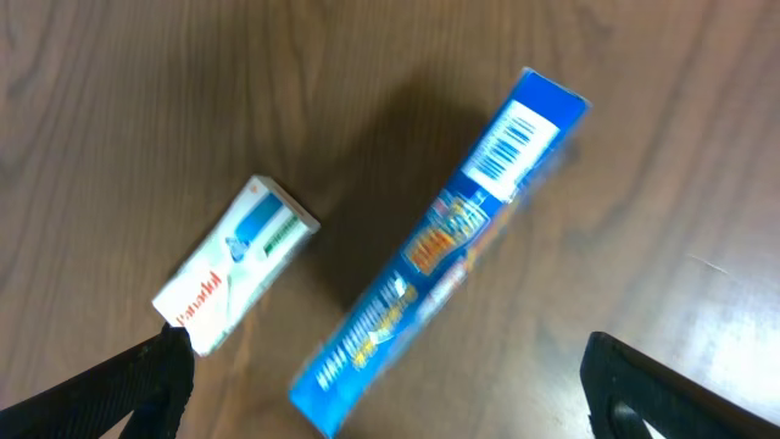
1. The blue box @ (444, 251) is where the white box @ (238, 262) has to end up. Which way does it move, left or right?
right
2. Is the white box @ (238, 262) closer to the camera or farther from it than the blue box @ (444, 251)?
farther
